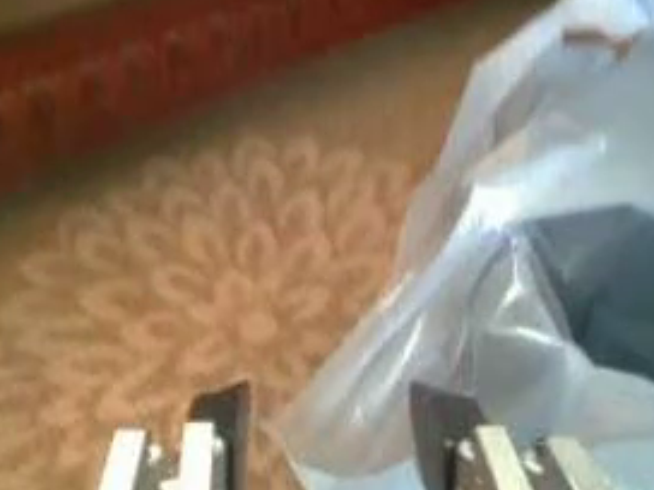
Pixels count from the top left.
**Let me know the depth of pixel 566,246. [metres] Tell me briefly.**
0.270 metres.

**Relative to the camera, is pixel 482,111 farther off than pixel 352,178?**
nope

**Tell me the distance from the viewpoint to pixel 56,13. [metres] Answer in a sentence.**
It's 0.605 metres away.

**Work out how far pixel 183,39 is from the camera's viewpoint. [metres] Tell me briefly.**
Depth: 0.660 metres.

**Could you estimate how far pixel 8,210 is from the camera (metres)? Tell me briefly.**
About 0.719 metres.

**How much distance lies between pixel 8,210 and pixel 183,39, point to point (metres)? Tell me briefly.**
Close to 0.214 metres.

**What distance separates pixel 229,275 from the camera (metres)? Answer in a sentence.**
The camera is 0.659 metres from pixel 229,275.

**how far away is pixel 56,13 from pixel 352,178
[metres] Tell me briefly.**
Best guess: 0.295 metres.

